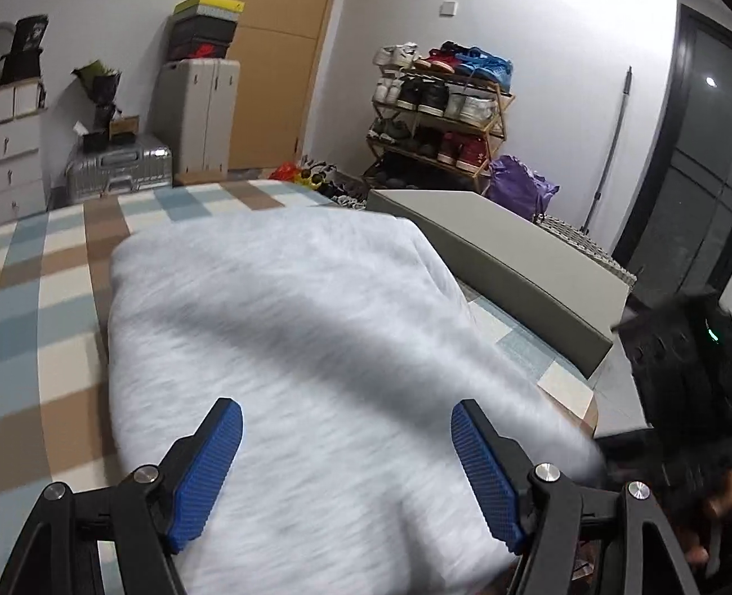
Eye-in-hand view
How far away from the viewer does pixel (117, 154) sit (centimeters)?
106.6 centimeters
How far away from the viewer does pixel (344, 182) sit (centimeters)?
203.9 centimeters
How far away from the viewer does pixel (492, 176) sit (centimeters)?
134.5 centimeters
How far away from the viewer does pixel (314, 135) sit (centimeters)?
247.7 centimeters
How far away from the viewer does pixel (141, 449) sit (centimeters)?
10.4 centimeters
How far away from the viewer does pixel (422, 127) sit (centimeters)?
156.6 centimeters
